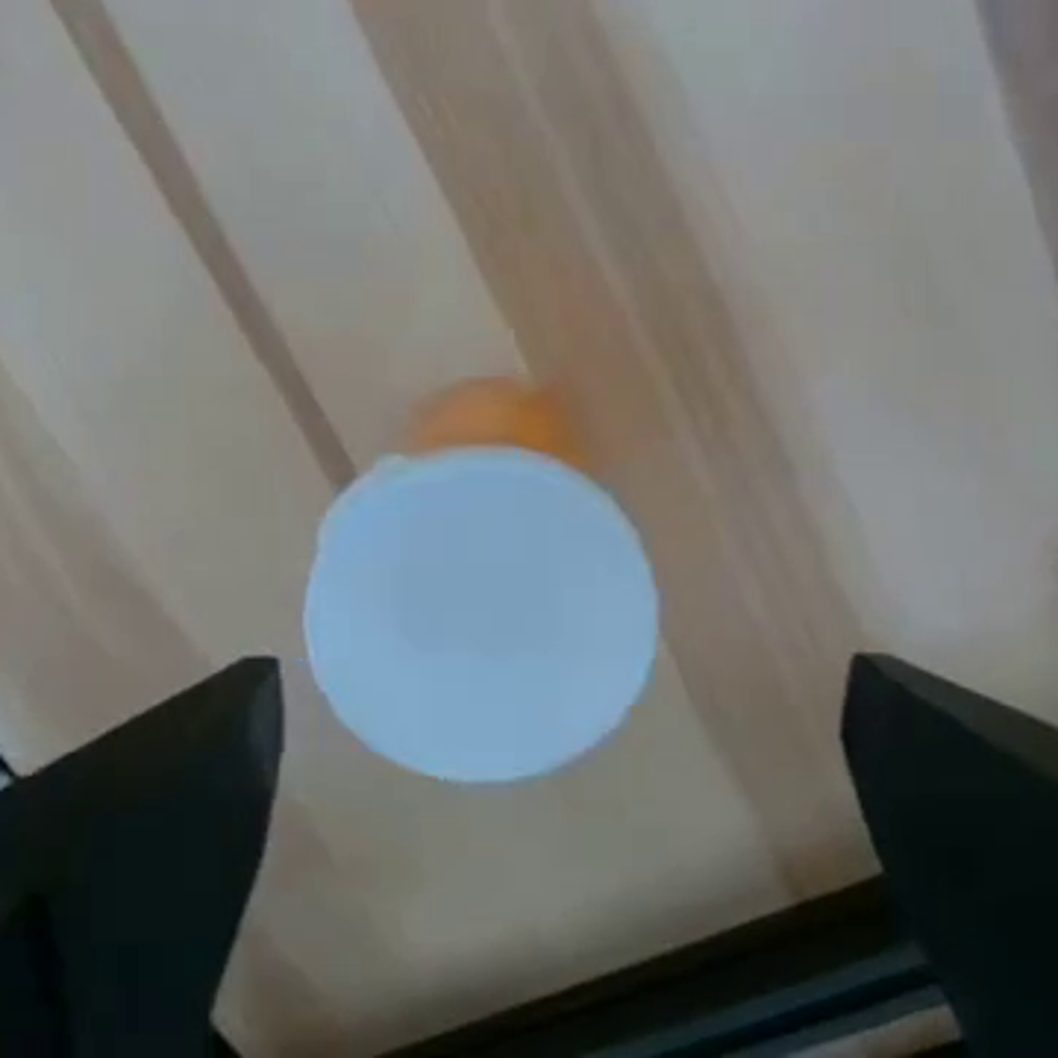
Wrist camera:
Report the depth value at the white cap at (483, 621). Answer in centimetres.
11.7 cm
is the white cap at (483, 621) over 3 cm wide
yes
